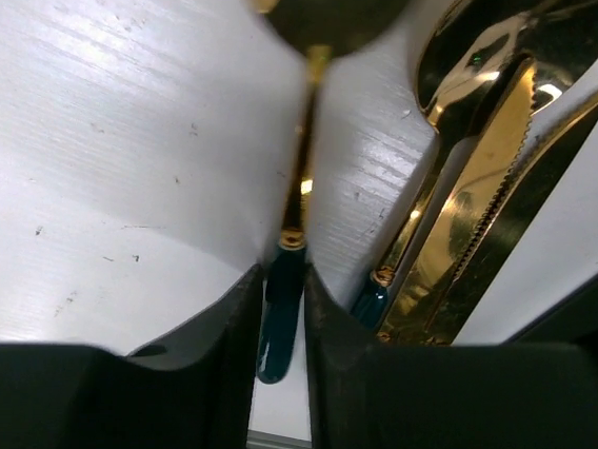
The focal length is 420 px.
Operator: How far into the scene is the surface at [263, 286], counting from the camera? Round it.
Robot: The depth is 5 inches.
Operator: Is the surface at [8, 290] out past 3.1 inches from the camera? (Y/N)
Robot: Y
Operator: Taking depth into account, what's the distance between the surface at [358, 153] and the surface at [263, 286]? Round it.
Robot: Around 2 inches.
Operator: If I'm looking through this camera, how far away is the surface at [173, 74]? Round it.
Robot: 4 inches from the camera.
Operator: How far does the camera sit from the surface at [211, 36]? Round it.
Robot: That's 4 inches.
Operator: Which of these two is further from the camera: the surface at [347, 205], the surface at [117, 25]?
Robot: The surface at [347, 205] lies farther out.
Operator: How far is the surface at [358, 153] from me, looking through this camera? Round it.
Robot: I'd estimate 5 inches.
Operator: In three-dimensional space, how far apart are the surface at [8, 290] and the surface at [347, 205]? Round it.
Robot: 5 inches
